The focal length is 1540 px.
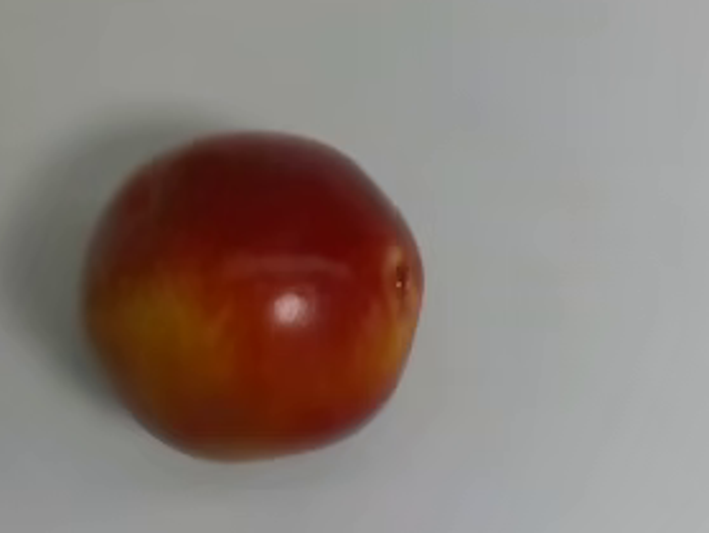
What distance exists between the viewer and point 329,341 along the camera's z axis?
13.00 inches

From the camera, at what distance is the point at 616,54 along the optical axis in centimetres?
42.6

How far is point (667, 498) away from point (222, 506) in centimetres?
11.7

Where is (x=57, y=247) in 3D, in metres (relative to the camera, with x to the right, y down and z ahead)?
(-0.076, -0.005, 0.398)

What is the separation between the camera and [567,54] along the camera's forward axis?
0.424 metres

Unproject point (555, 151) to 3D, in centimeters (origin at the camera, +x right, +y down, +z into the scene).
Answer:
(5.4, -3.1, 41.9)

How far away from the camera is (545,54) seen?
1.389 ft

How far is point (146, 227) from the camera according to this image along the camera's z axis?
336 mm

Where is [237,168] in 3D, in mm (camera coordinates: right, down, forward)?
(-26, -21, 341)

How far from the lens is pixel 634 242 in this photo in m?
0.417

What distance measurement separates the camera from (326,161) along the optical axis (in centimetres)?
35.1

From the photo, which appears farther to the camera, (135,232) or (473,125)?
(473,125)

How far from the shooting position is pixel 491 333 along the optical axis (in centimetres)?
40.8

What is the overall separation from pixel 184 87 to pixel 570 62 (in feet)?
0.346

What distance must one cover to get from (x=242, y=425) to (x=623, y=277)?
0.130 m

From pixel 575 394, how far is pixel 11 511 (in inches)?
5.80

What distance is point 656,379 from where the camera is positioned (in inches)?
16.19

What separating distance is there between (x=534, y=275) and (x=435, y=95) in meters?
0.056

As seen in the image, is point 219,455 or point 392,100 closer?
point 219,455

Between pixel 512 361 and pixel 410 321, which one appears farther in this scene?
pixel 512 361

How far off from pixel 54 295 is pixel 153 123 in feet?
0.171
